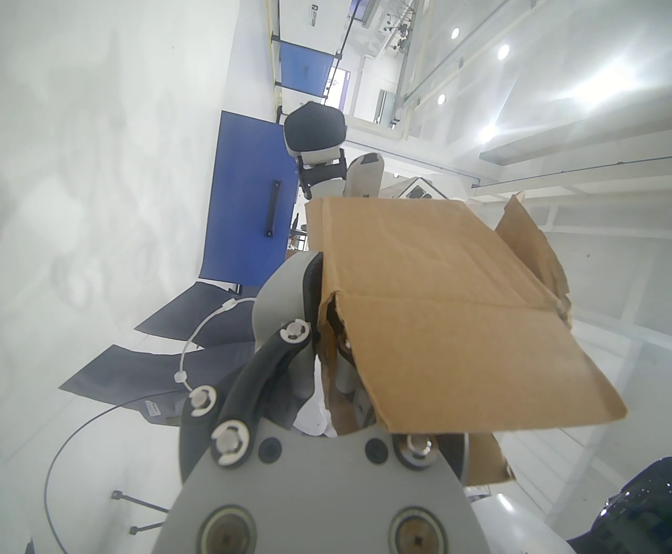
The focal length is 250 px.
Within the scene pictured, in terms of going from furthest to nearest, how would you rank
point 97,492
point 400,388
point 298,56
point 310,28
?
1. point 298,56
2. point 310,28
3. point 97,492
4. point 400,388

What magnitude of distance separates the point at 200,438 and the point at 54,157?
0.220 m

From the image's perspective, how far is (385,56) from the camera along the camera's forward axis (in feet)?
19.188

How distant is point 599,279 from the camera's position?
146.94 inches

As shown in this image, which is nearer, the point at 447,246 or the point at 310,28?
the point at 447,246

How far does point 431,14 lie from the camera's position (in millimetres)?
4630

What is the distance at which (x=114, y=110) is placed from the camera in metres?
0.208

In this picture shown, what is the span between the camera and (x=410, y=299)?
0.095 m

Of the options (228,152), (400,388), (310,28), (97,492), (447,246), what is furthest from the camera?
(310,28)

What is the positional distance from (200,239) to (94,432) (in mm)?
1483

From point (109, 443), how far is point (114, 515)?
1.694ft

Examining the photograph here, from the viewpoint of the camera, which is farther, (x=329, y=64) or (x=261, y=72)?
(x=329, y=64)

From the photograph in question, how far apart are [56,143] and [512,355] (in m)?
0.287

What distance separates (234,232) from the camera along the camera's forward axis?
1.988 ft

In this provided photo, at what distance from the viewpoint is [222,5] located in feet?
1.242

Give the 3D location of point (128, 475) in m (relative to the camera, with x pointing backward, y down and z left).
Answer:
(-1.574, 1.344, 1.338)

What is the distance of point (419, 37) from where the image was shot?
4995 mm

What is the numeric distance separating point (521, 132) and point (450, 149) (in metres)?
1.618

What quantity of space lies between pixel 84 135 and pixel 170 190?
169 millimetres

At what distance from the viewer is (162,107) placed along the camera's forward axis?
28.4 centimetres

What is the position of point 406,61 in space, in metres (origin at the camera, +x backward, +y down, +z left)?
(-5.566, -4.998, -1.853)

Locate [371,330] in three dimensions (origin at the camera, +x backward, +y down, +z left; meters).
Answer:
(-0.085, 0.018, -0.015)

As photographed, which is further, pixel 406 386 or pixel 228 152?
pixel 228 152
